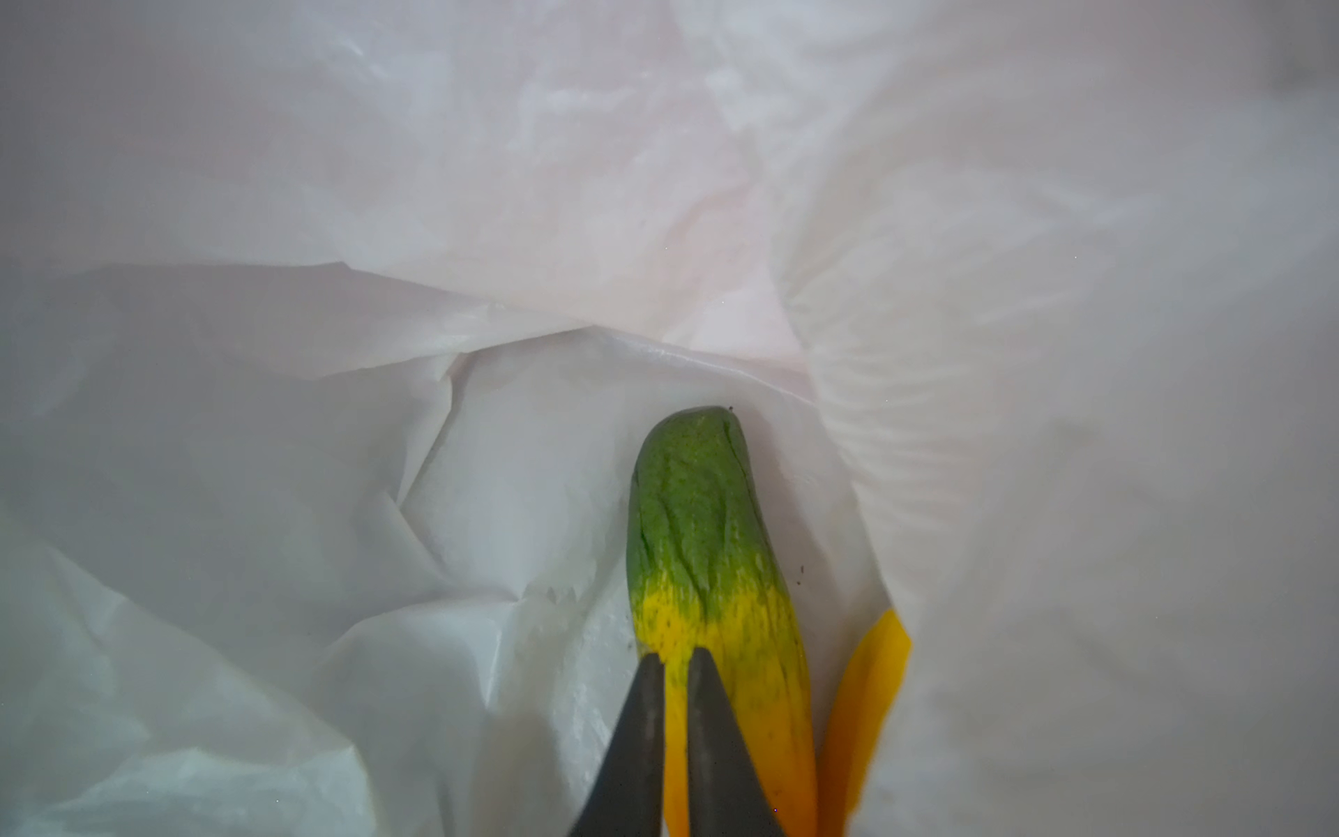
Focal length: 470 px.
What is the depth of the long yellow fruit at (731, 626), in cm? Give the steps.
Physical span: about 4.4 cm
Edge pixels: (638, 641), (794, 616)
Span in the image = sqrt((794 - 638)^2 + (641 - 616)^2) = 158 px
Depth = focal length * physical span / span in the image = 470 * 4.4 / 158 = 13.1 cm
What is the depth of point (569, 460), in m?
0.193
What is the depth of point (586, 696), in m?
0.152
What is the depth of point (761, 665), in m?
0.121
